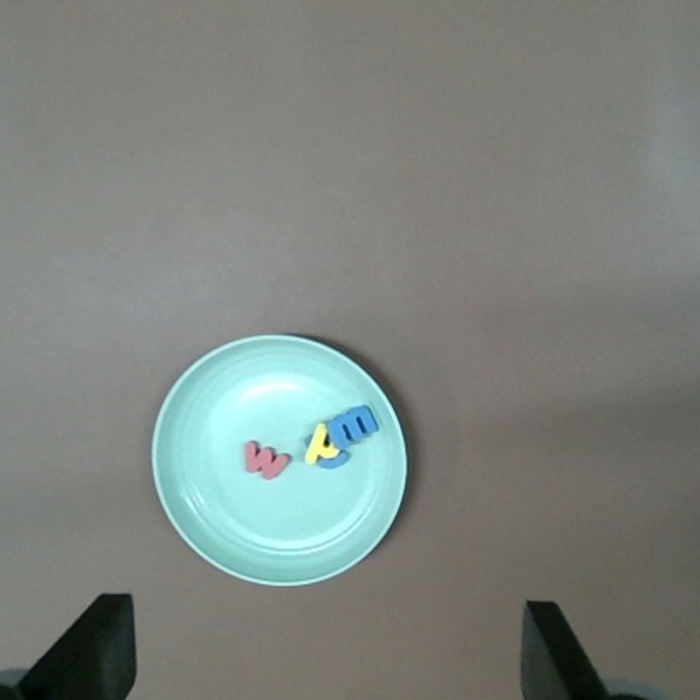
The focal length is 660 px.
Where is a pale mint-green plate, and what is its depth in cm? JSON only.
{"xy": [292, 528], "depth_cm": 53.7}
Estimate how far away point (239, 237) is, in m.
0.518
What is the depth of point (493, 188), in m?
0.498
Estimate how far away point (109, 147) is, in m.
0.517
